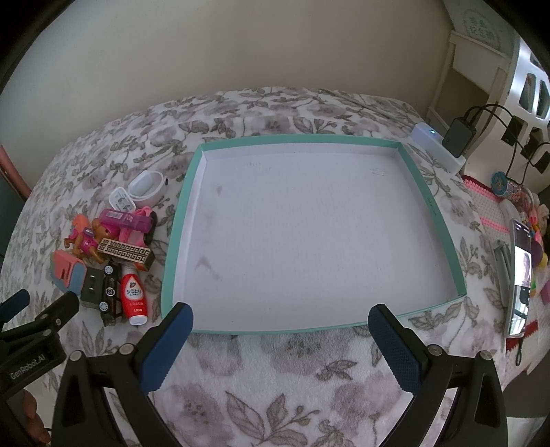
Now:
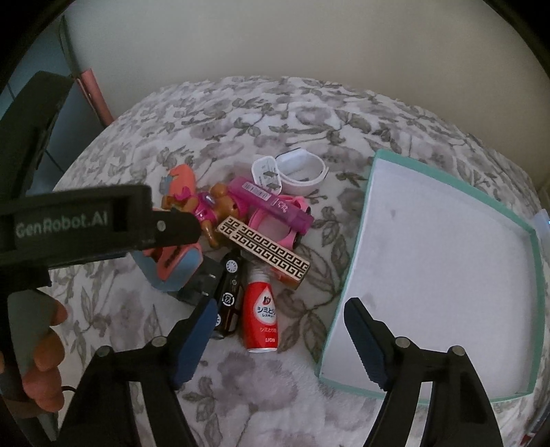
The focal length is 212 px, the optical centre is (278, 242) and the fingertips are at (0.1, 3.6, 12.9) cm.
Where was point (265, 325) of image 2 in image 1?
[133, 301]
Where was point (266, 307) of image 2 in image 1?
[132, 289]
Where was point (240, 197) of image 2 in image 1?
[107, 223]
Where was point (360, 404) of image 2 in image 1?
[224, 348]
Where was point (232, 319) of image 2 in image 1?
[116, 305]
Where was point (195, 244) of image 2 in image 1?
[78, 260]
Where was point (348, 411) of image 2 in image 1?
[217, 357]
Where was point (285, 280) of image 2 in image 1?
[138, 266]
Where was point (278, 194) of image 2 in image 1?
[133, 211]
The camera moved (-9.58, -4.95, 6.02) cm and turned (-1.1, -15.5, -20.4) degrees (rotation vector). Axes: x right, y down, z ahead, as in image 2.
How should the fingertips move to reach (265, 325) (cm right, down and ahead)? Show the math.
Match in image 1: (133, 301)
Lens distortion: significant, but it mostly cancels in the depth
With the camera's turn undone = (133, 301) rotated by (1.1, 15.5, 20.4) degrees = (196, 252)
Parallax in y = 252 - 325 = -73 px
Pixels from centre = 252 - 242 = 10 px
Depth = (focal length × move down - pixels from centre × move ahead) / parallax = (212 × (-4.95) - 10 × 6.02) / (-73) = (-1049.4 - 60.2) / (-73) = -1109.6 / (-73) = 15.2 cm
Right of the camera ≈ -1.0 cm
Down from the camera ≈ 6.3 cm
From the fingertips = (right, down, depth) - fingertips = (-1.0, 6.3, 15.2) - (0.1, 3.6, 12.9) = (-1.1, 2.7, 2.3) cm
Between the fingers? no
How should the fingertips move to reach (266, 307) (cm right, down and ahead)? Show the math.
Match in image 1: (132, 289)
Lens distortion: too large to triangulate
Depth ≈ 15.1 cm
Right of the camera ≈ -0.9 cm
Down from the camera ≈ 4.8 cm
From the fingertips = (right, down, depth) - fingertips = (-0.9, 4.8, 15.1) - (0.1, 3.6, 12.9) = (-1.0, 1.2, 2.2) cm
Between the fingers? no
